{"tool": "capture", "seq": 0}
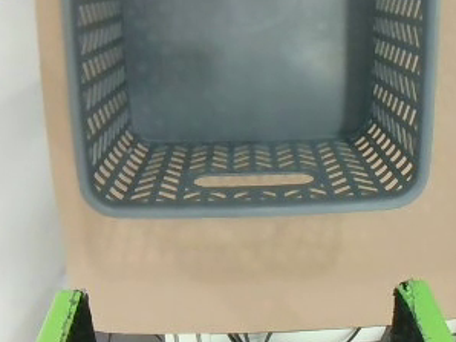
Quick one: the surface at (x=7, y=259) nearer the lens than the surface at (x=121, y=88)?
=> No.
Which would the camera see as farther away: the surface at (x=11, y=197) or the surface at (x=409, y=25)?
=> The surface at (x=11, y=197).
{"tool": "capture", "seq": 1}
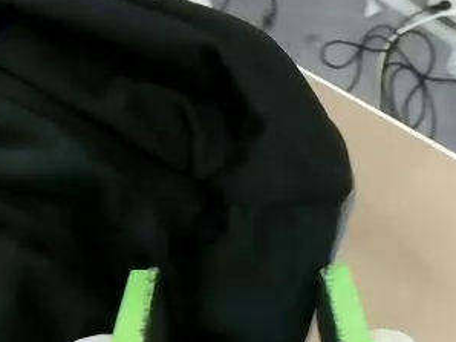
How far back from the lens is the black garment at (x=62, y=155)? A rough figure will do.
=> 17 centimetres.
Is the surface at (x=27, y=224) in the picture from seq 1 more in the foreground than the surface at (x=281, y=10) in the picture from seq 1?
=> Yes.
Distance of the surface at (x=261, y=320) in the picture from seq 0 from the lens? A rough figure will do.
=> 53 centimetres.
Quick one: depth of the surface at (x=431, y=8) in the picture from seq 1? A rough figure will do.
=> 153 centimetres.
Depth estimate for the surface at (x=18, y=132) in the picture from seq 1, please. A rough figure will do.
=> 18 centimetres.
